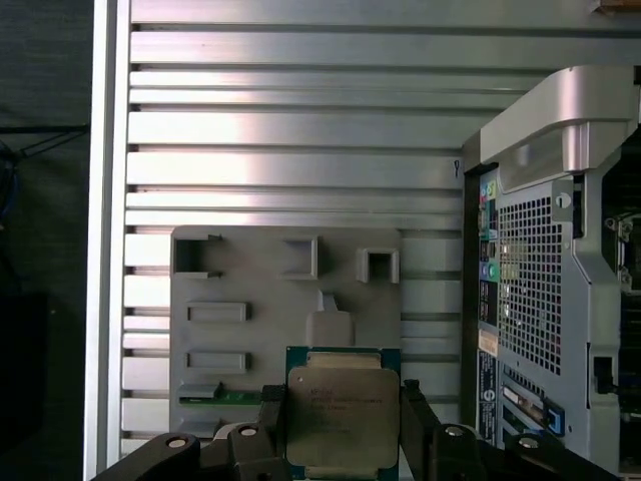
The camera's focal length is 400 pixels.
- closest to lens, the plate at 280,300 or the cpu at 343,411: The cpu.
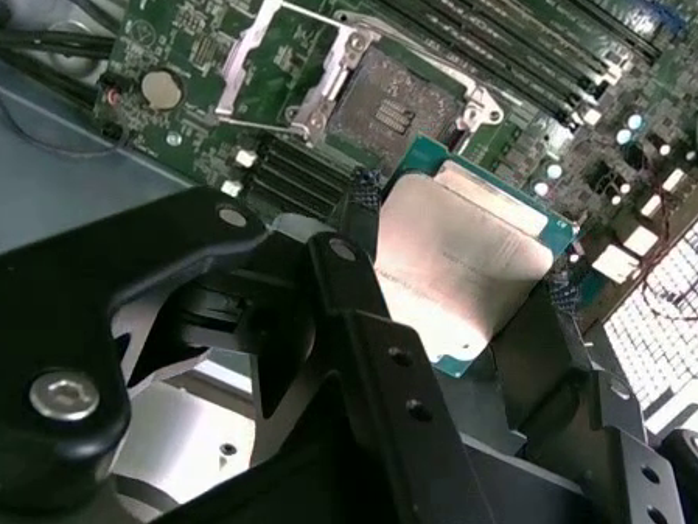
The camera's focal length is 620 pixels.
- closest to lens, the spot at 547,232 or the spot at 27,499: The spot at 27,499.
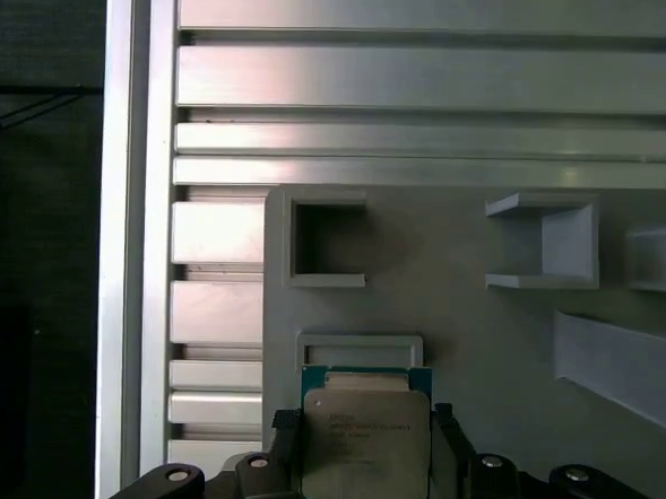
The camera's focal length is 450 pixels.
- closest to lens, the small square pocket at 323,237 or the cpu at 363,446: The cpu.
